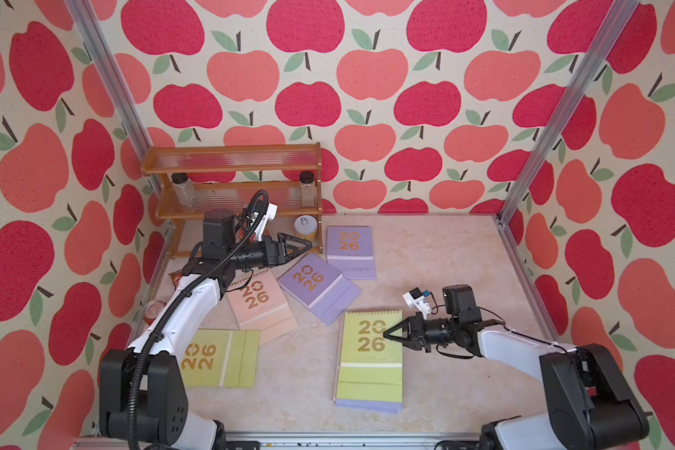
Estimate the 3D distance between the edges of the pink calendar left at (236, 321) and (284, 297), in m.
0.150
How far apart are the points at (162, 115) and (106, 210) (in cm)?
31.6
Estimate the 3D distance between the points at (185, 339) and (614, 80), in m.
1.078
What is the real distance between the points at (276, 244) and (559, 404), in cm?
52.2
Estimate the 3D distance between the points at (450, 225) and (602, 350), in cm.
77.4
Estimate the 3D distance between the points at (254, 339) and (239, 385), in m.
0.123
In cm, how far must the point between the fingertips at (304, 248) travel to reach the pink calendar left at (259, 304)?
30.1
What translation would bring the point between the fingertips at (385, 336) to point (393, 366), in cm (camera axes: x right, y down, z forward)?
0.8, 5.3, -5.9
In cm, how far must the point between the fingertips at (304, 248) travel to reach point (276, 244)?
9.8
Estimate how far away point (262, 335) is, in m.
0.943
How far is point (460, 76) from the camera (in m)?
0.917
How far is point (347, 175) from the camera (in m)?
1.155
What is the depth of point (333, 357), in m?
0.903
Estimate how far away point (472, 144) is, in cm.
106.3
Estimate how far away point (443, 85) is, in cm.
93.3
